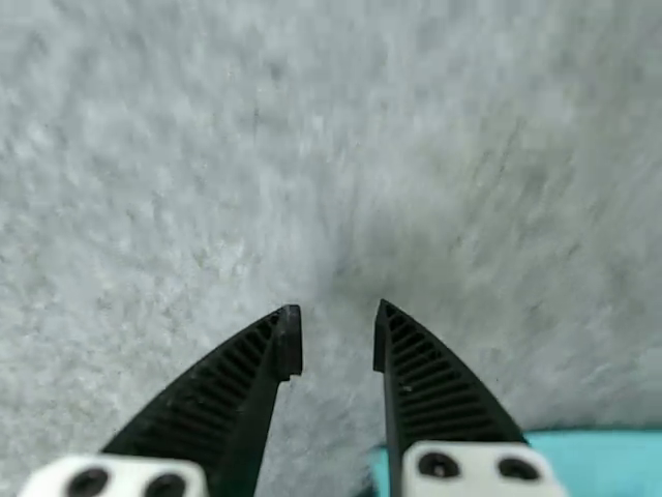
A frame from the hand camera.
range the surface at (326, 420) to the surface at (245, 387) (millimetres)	71
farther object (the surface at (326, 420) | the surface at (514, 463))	surface at (326, 420)
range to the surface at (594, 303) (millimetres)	146
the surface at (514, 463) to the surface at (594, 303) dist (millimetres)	92
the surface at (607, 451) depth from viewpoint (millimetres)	163
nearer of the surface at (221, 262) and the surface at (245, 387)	surface at (245, 387)
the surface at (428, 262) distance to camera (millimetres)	139
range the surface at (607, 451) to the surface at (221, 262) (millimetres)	147
